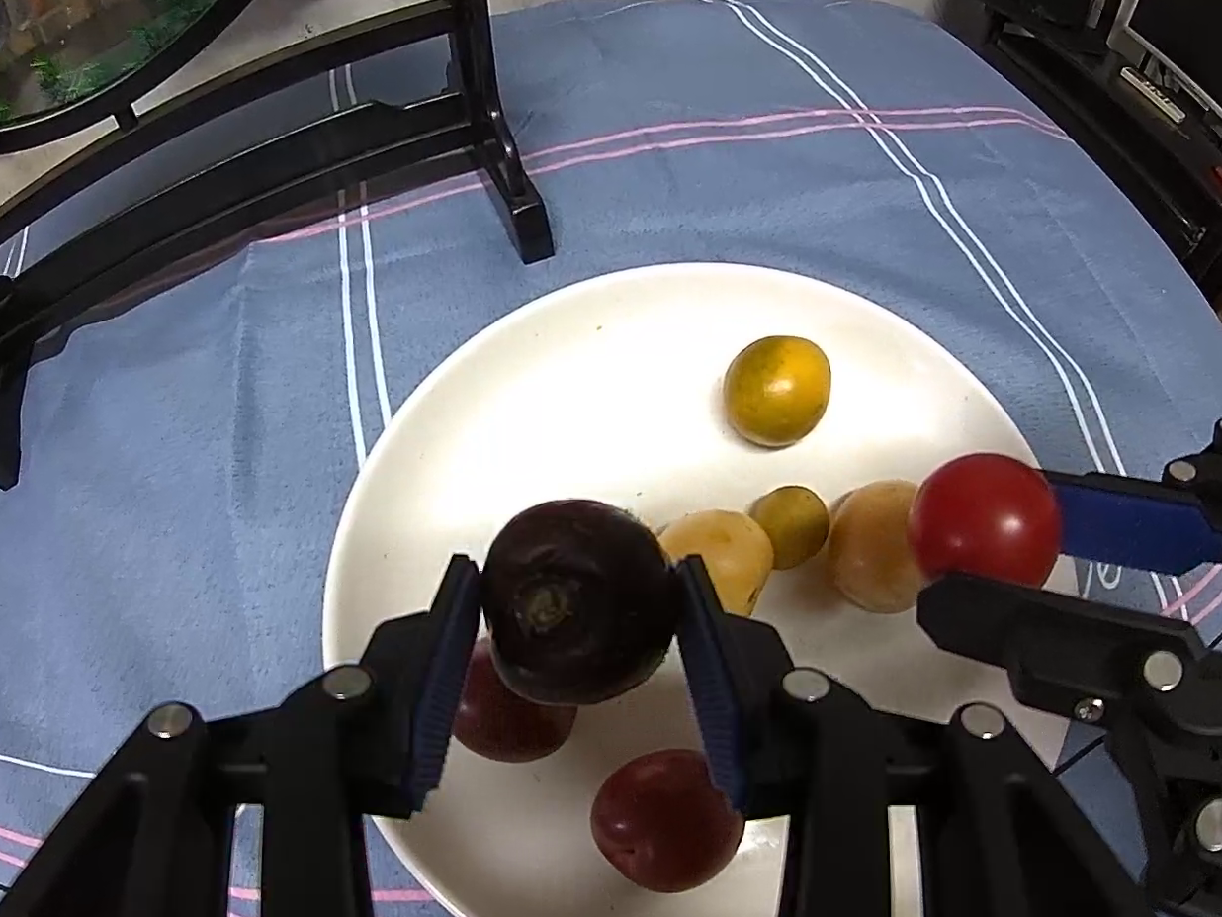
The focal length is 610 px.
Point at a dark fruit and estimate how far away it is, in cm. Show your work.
Position in the image: (579, 613)
Opposite edges: (487, 624), (674, 577)
Size in pixels = √((674 - 487)² + (624 - 577)²) = 193 px
Real size ≈ 3.7 cm
Depth = focal length × real size / size in pixels = 610 × 3.7 / 193 = 11.7 cm
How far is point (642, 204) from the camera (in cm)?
28.9
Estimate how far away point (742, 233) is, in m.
0.273
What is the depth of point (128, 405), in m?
0.246
